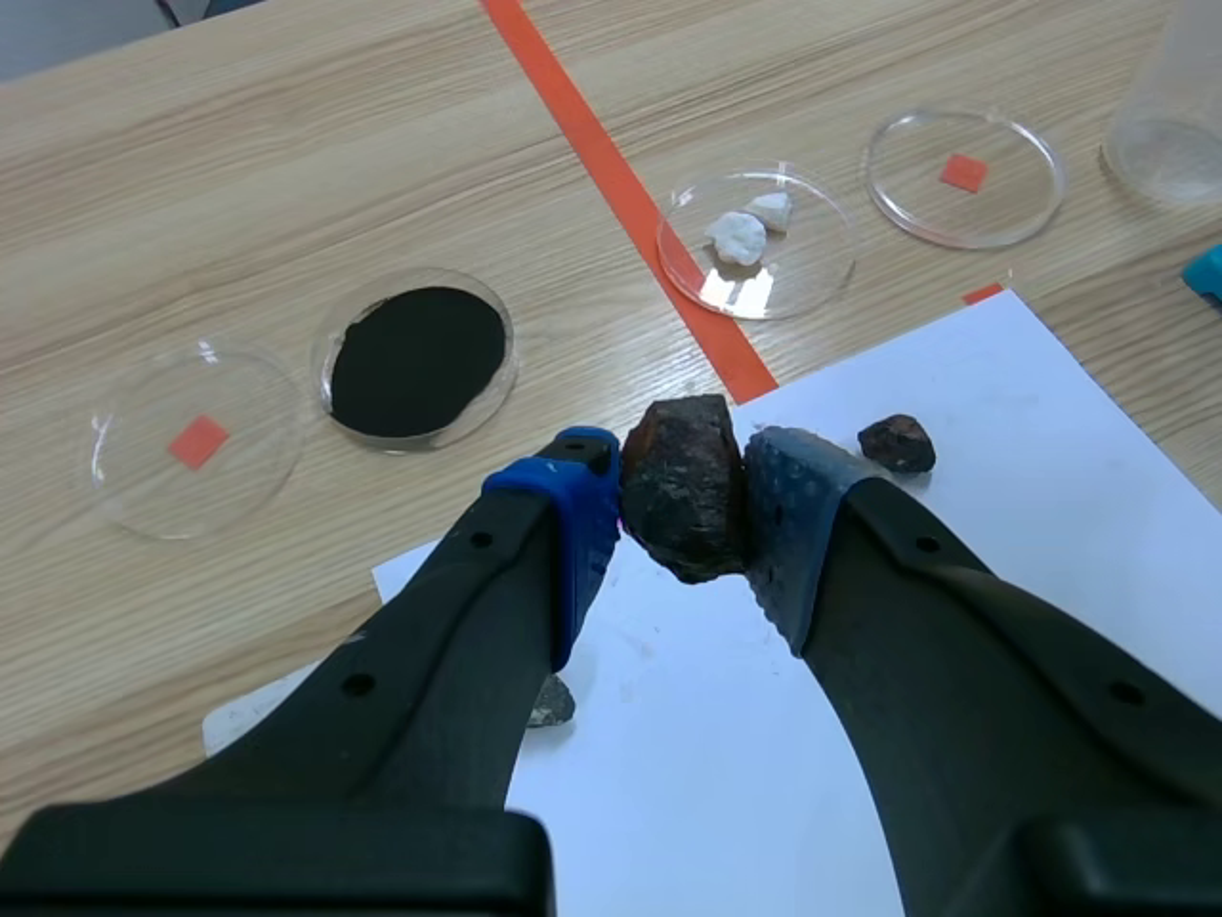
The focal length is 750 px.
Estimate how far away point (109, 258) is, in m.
0.37
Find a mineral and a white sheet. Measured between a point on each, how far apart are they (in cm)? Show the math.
Mineral: at (682, 478), depth: about 14.1 cm
White sheet: at (1098, 526), depth: about 28.2 cm
Gap across the image: about 17.1 cm
Depth gap = 28.2 - 14.1 = 14.1 cm
Total distance = sqrt(gap across the image^2 + depth gap^2) = sqrt(17.1^2 + 14.1^2) = 22.2 cm
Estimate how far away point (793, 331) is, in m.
0.33
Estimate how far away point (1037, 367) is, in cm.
31.6
